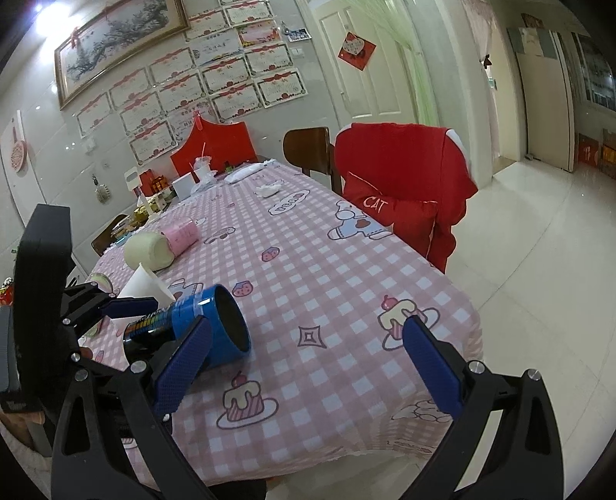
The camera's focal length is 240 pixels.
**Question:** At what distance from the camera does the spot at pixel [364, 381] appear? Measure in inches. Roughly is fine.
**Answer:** ~6 inches.

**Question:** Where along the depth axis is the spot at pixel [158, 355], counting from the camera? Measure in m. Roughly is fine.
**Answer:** ~0.08 metres.

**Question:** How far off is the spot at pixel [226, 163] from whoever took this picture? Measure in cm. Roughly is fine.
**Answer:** ~95 centimetres.

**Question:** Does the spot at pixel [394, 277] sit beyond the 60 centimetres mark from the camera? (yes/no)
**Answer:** No.

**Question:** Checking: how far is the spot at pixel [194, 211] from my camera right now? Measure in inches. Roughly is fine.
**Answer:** ~26 inches.

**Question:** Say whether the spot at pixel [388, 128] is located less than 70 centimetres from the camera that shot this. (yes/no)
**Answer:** Yes.

